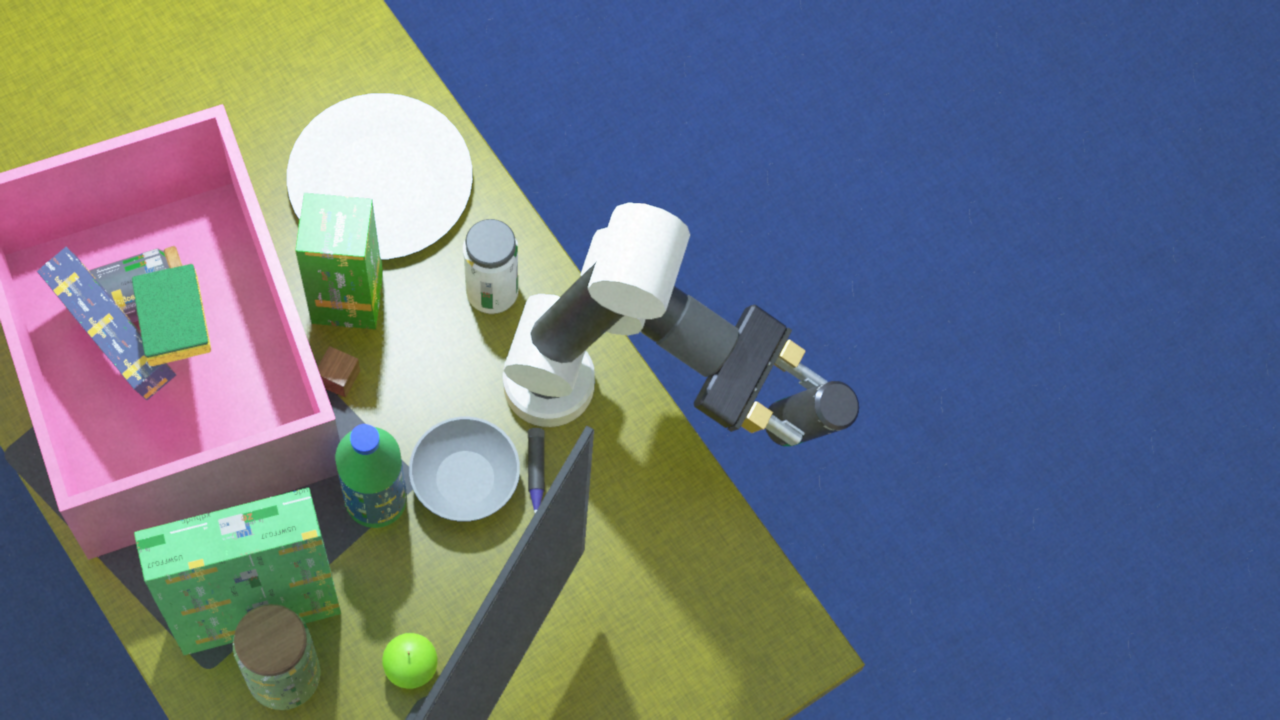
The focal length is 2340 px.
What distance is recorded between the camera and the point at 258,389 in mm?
2672

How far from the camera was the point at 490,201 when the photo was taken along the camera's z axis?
2.78 m

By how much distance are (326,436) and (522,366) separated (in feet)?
0.74

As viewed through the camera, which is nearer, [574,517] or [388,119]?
[574,517]

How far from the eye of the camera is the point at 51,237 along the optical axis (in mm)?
2723

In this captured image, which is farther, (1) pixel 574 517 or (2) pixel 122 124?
(2) pixel 122 124

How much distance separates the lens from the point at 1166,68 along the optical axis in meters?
3.59

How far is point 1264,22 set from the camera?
3631mm

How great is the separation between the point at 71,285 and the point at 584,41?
1.19 m

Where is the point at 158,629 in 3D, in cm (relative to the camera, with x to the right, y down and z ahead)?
(-52.8, 29.6, 256.5)

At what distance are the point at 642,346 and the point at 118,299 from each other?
0.95m

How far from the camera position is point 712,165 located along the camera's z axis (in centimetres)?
349.5

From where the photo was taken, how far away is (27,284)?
2.71 metres

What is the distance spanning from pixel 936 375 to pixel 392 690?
44.83 inches

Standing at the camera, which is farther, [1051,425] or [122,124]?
[1051,425]

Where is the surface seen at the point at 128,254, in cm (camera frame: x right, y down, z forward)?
(-59.7, -12.3, 272.8)

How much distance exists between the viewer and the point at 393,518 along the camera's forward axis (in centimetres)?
261.2
